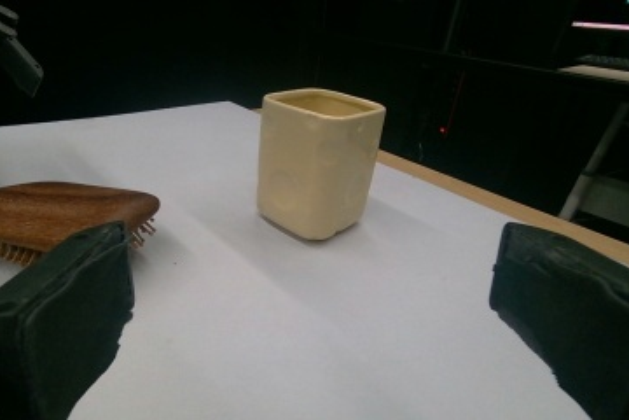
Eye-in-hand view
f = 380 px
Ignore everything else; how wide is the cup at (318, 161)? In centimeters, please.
It measures about 9.4 cm.
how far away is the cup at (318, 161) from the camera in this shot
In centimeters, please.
About 28.0 cm from the camera.
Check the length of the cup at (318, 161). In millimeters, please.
About 136 mm.
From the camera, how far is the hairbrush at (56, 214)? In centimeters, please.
Roughly 24.1 cm.
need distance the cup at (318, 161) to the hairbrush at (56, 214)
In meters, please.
The distance is about 0.180 m.
